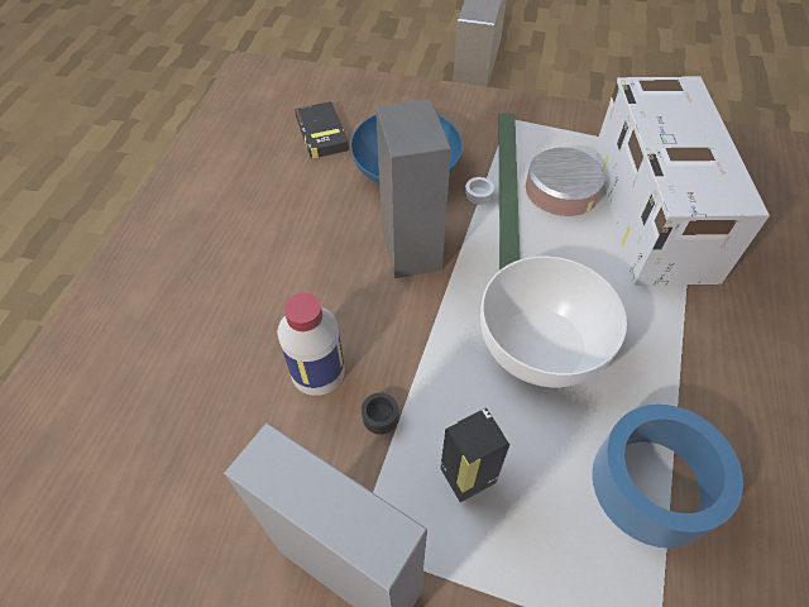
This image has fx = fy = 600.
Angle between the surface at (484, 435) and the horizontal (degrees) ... 0°
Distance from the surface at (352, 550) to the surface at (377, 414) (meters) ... 0.240 m
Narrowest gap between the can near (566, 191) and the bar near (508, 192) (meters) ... 0.009 m
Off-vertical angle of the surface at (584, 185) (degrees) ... 89°
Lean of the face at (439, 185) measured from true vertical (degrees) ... 0°
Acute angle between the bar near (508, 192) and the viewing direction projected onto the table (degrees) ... 5°
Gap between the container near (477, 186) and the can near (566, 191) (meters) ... 0.039 m
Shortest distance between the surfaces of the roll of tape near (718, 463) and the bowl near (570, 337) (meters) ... 0.042 m
